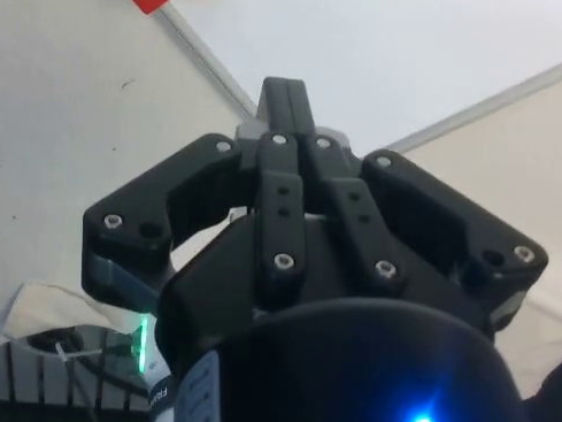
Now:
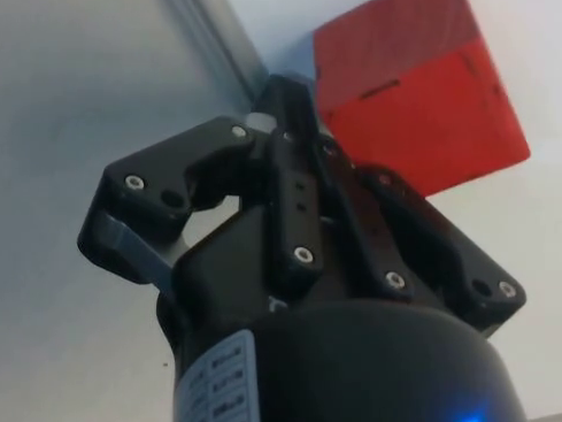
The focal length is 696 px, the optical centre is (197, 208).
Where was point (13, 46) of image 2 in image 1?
out of view
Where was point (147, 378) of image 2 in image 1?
[106, 163]
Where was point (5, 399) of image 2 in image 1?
[22, 189]
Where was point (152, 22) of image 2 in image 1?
out of view
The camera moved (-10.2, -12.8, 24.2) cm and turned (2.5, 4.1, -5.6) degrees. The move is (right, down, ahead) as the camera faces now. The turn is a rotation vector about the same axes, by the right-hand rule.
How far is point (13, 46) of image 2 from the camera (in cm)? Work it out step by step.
In image 1: out of view, so can't triangulate
Depth ≈ 27.1 cm
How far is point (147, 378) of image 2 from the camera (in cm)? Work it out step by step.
In image 1: (106, 163)
Lens distortion: small
Without the rotation = (106, 163) rotated by (-2.5, -4.1, 5.6) degrees = (59, 182)
Shift in y = 182 − 378 = -196 px
Pixels from centre = 182 − 208 = -26 px
Depth = (focal length × move down − pixels from centre × move ahead) / shift = (696 × (-12.8) − (-26) × 24.2) / (-196) = (-8908.8 − (-629.2)) / (-196) = -8279.6 / (-196) = 42.2 cm
